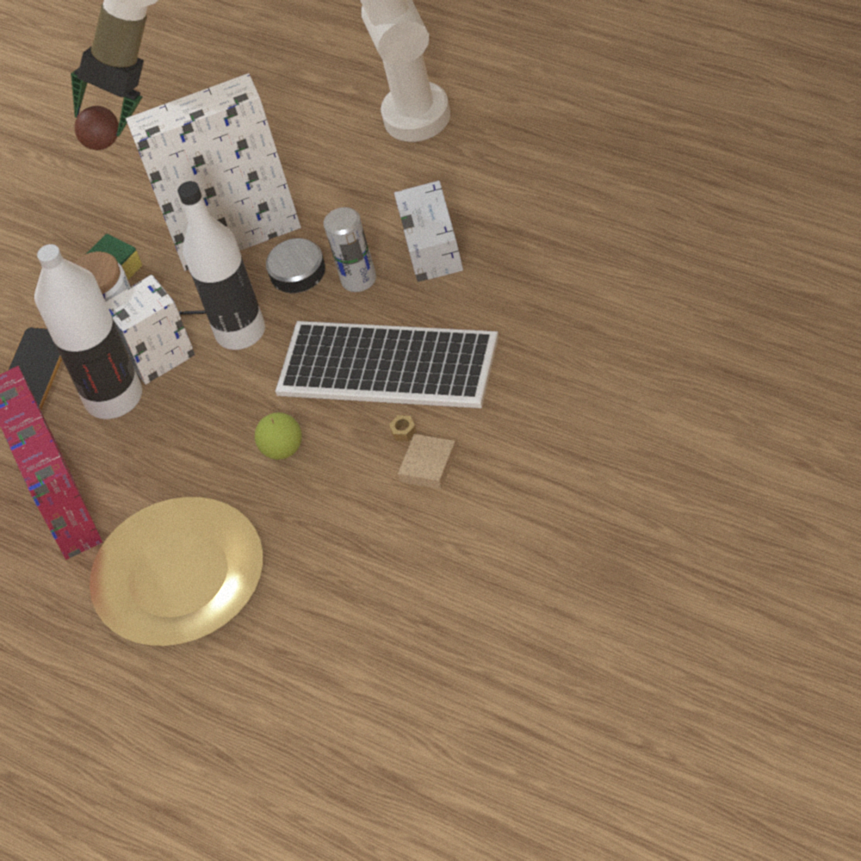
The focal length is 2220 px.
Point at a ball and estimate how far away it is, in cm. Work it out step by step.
Pixel: (96, 127)
Edge pixels: (96, 106), (96, 150)
Span in the image = 150 - 106 = 44 px
Actual span ≈ 6.4 cm
Depth = focal length · actual span / span in the image = 2220 · 6.4 / 44 = 322.9 cm
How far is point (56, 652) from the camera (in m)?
2.970
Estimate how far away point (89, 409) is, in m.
3.201
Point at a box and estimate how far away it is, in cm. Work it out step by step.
Pixel: (150, 329)
Edge pixels: (132, 286), (169, 369)
Span in the image = √((169 - 132)² + (369 - 286)²) = 91 px
Actual span ≈ 13.7 cm
Depth = focal length · actual span / span in the image = 2220 · 13.7 / 91 = 334.2 cm
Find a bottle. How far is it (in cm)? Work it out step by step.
Pixel: (219, 275)
Edge pixels: (191, 273), (240, 255)
Span in the image = √((240 - 191)² + (273 - 255)²) = 52 px
Actual span ≈ 7.4 cm
Depth = focal length · actual span / span in the image = 2220 · 7.4 / 52 = 315.9 cm
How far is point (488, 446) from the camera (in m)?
3.057
